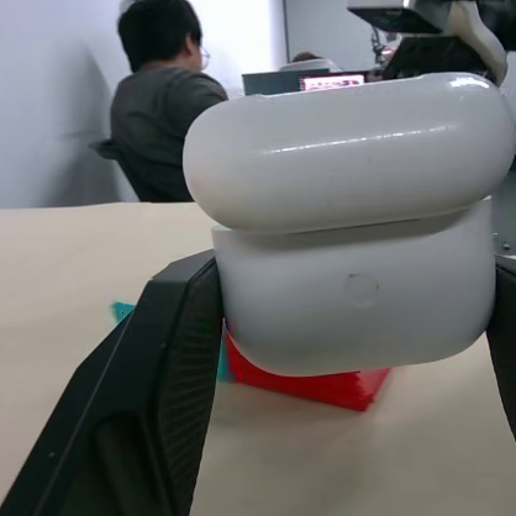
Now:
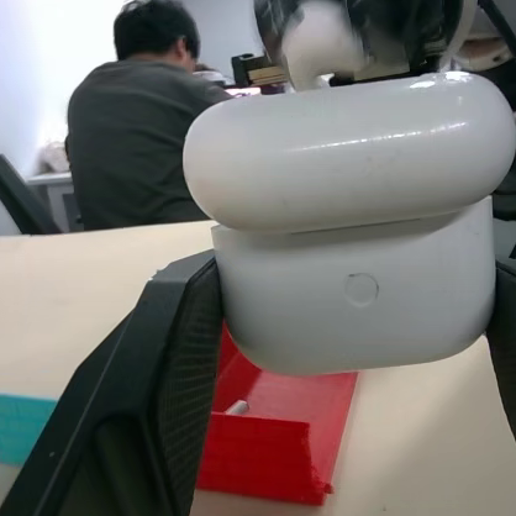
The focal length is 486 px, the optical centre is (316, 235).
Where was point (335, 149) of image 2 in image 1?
moved
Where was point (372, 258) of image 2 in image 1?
moved
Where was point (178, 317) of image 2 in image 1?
on the gripper
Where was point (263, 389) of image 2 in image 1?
hidden
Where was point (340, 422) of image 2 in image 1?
hidden
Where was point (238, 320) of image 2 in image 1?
on the gripper
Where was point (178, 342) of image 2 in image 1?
on the gripper
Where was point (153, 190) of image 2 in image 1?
hidden
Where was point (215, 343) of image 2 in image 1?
on the gripper
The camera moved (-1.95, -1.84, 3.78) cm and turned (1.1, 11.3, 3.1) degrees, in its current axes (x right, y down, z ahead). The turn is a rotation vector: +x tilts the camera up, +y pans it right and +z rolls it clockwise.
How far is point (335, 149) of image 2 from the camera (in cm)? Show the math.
Same point in image 1: it moved, so can't triangulate
Depth by eye ≈ 7.5 cm
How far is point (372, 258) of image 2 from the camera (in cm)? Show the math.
Same point in image 1: it moved, so can't triangulate
Depth by eye ≈ 8.3 cm
